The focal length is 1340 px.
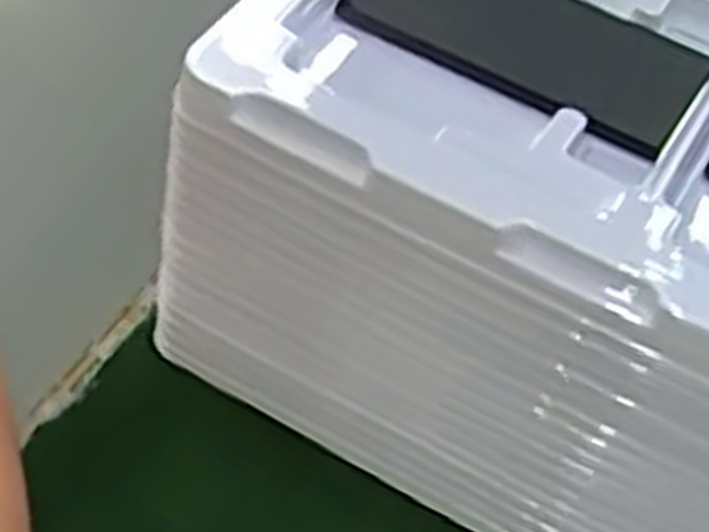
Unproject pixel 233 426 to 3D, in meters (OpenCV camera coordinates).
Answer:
(-0.035, 0.046, 0.382)

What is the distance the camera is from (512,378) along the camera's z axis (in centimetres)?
31.8

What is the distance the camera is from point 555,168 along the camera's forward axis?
12.68 inches

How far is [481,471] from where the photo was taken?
1.148ft

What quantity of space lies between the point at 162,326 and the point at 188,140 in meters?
0.07

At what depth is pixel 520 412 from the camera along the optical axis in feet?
1.07

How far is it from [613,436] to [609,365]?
0.02 m

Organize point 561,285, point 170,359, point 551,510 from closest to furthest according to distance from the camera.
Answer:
point 561,285 < point 551,510 < point 170,359

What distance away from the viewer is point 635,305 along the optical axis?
28.9 cm

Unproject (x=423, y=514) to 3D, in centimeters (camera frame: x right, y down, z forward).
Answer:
(1.9, 6.9, 37.3)

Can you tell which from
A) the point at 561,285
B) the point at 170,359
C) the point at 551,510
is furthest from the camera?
the point at 170,359

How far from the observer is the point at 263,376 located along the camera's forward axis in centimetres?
37.0

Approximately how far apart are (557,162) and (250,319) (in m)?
0.09

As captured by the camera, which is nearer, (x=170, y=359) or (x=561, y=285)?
(x=561, y=285)

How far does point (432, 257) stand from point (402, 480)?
89 mm

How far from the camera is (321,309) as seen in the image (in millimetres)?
339

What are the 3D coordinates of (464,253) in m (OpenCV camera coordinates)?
(0.024, -0.003, 0.301)

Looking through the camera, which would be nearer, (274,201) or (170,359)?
(274,201)

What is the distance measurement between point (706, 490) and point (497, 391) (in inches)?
2.05

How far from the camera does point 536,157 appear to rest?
32.4cm

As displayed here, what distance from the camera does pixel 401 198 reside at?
301 millimetres

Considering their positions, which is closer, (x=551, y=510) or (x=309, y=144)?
(x=309, y=144)

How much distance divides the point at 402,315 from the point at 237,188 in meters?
0.05
